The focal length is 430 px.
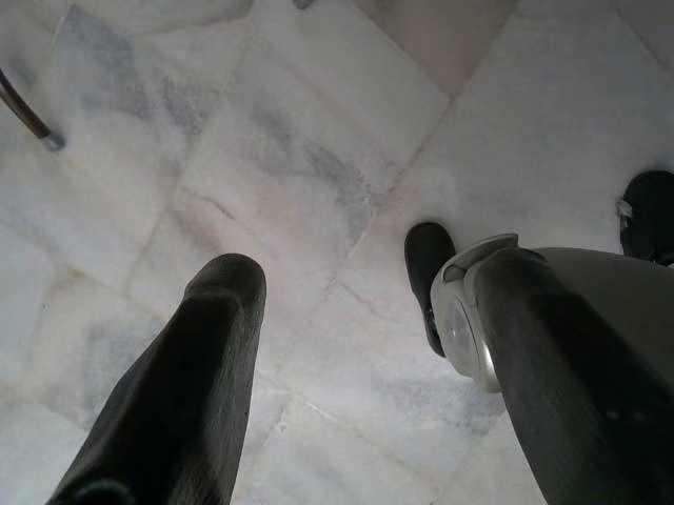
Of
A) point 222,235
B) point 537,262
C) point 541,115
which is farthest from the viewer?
point 222,235

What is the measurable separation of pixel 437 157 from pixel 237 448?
54.4cm

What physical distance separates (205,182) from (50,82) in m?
0.272

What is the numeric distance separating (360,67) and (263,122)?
0.496 feet

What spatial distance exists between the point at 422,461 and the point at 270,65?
2.004 ft

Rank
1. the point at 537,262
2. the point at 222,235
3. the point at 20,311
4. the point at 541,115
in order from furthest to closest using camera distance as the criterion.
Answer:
the point at 20,311 → the point at 222,235 → the point at 541,115 → the point at 537,262

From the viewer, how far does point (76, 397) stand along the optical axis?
2.301 feet

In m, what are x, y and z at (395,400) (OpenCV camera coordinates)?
(0.080, 0.218, 0.635)

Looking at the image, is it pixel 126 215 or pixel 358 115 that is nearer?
pixel 358 115

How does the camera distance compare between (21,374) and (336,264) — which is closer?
(336,264)

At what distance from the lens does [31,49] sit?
2.047 feet

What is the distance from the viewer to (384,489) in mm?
655

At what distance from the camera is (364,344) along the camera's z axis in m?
0.629

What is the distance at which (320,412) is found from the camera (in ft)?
2.138

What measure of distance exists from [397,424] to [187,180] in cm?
47.2

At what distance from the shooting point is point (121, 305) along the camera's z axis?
667 millimetres

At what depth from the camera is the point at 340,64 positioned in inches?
22.91

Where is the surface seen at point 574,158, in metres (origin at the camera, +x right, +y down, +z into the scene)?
(0.305, -0.123, 0.564)

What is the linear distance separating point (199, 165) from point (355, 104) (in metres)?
0.238

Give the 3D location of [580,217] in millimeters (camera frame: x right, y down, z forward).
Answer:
(319, -47, 574)

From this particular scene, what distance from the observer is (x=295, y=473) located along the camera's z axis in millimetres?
669

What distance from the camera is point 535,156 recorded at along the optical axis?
0.569 m
